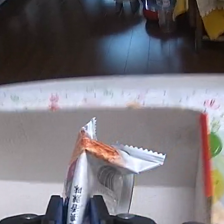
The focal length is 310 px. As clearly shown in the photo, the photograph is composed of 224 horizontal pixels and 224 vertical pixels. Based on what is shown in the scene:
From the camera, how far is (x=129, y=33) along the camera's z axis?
7.676ft

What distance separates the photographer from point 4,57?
2317mm

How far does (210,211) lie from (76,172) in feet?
0.383

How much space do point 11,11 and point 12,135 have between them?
3274mm

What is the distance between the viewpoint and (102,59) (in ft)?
6.853

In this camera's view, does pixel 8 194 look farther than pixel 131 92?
No

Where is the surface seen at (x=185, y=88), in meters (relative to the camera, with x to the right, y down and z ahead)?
(0.114, -0.037, 0.477)

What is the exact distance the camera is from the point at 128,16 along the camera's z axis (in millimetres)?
2620

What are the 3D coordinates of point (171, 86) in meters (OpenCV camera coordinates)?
(0.093, -0.041, 0.484)

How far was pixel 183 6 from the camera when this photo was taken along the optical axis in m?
1.842

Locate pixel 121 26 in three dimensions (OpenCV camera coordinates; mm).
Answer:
(83, -698, 2485)

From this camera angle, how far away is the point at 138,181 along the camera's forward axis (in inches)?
13.31

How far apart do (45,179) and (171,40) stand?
77.74 inches

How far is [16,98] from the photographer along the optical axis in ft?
1.690

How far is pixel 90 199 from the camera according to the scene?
0.126 meters

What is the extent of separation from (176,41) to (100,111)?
1977mm

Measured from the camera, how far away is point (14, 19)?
9.816ft

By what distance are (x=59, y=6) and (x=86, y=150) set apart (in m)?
3.198

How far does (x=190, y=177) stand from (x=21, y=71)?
195.9 cm
